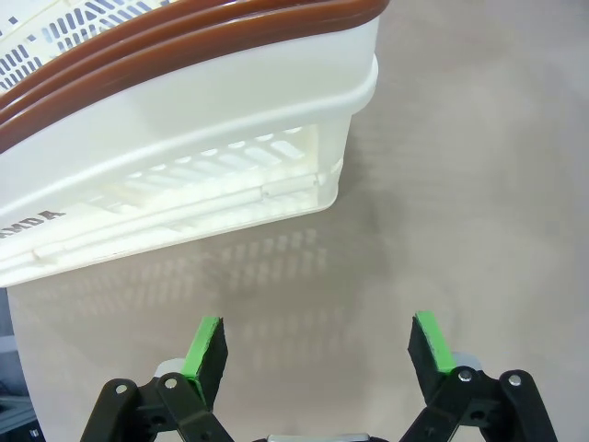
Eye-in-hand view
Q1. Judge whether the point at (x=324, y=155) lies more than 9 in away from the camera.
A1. Nope

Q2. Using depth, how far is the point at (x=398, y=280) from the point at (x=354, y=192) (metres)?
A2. 0.075

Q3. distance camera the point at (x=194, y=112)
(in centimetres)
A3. 7.9

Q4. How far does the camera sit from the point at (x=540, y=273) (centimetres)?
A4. 23.3

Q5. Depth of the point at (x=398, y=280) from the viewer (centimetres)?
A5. 24.2

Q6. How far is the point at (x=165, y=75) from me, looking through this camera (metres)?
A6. 0.061

